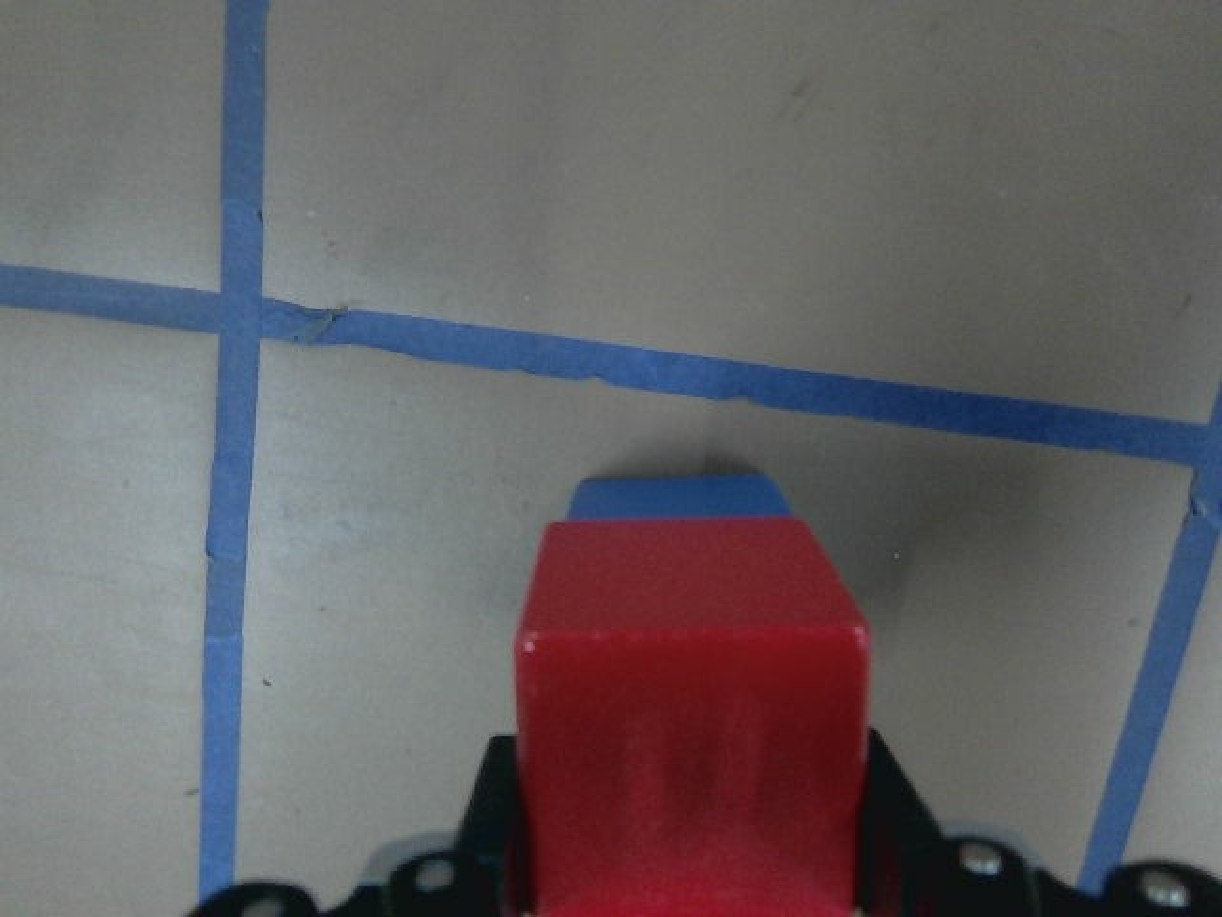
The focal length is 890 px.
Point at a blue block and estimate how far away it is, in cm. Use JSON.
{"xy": [678, 497], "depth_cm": 20.2}
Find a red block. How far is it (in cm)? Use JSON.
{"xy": [688, 707], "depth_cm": 12.7}
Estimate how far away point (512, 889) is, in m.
0.13
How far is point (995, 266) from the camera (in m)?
0.20
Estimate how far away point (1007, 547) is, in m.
0.22
